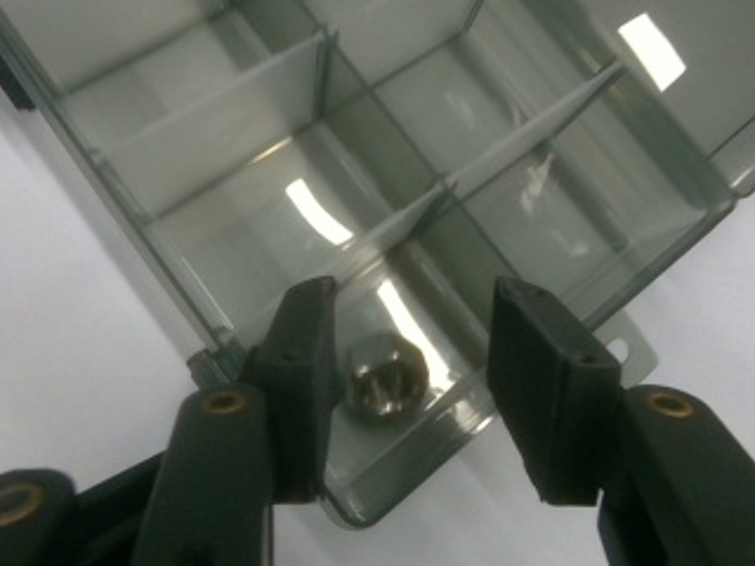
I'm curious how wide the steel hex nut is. The steel hex nut has a width of 21 mm.
